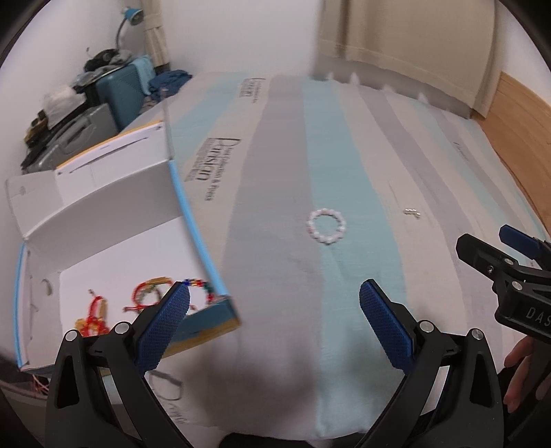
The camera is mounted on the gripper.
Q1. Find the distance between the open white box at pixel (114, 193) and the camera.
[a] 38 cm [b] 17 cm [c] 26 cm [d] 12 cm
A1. c

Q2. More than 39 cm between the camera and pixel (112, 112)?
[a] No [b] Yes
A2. b

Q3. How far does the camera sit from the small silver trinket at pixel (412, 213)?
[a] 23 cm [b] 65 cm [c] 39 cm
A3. c

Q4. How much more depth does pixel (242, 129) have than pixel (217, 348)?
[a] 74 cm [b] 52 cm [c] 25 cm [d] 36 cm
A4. d

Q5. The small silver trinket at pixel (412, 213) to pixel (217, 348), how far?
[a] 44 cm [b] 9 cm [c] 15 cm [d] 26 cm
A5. a

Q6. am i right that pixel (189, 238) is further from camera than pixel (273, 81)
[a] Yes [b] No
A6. b

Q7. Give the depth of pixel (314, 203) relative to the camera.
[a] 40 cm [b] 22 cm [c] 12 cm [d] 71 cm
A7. a

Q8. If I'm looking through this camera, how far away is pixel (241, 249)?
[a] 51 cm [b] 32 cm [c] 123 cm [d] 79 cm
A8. b

